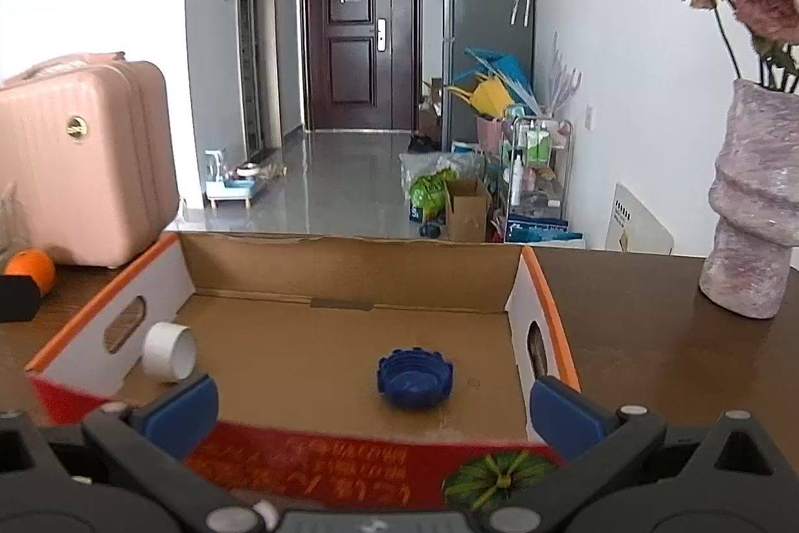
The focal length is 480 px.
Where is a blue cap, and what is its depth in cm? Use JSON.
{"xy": [414, 379], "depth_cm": 32.7}
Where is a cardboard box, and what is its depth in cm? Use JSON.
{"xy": [355, 268], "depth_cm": 43.2}
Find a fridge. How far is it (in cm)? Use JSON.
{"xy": [487, 25], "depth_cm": 259.2}
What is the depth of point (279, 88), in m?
3.888
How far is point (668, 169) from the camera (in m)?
1.017
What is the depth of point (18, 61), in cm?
245.0
